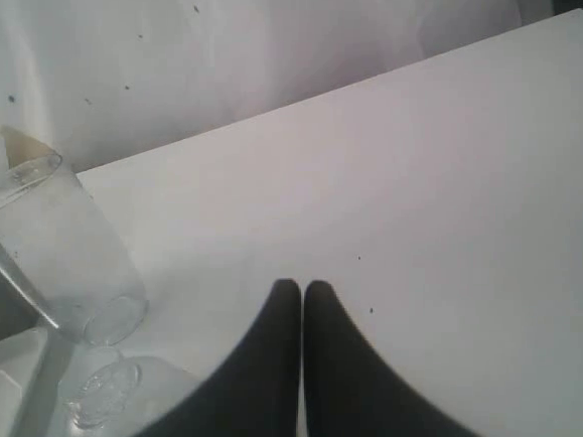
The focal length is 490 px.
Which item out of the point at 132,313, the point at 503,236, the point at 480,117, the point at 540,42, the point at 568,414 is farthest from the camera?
the point at 540,42

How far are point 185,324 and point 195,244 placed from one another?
4.62 inches

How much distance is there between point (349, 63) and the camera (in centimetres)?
76.2

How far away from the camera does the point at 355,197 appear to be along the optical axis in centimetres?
47.7

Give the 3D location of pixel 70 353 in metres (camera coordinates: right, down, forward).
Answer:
(-0.190, 0.116, 0.438)

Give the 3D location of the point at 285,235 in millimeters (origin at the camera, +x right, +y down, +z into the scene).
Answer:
(-6, 16, 470)

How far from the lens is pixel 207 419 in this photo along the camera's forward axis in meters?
0.065

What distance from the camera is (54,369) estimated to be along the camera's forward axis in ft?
1.391

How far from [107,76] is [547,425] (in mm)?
757

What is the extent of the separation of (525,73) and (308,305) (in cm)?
55.7

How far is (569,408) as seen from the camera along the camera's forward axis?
0.834 ft

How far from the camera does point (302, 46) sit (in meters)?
0.750

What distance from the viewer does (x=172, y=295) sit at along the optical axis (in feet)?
1.500

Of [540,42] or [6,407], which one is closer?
[6,407]

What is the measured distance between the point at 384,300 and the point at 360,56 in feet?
1.655

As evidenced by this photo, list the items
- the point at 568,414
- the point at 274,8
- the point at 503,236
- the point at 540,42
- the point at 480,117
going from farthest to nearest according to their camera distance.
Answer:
the point at 274,8, the point at 540,42, the point at 480,117, the point at 503,236, the point at 568,414

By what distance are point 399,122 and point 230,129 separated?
0.956ft

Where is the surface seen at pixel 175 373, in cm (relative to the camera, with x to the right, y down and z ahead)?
(-8.6, 11.4, 37.6)

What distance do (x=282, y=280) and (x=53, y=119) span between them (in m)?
0.617

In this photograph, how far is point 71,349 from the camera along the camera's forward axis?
1.449 feet

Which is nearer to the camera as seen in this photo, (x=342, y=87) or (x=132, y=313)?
(x=132, y=313)

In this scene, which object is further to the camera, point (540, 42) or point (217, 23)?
point (217, 23)

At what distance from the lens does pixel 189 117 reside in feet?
2.685
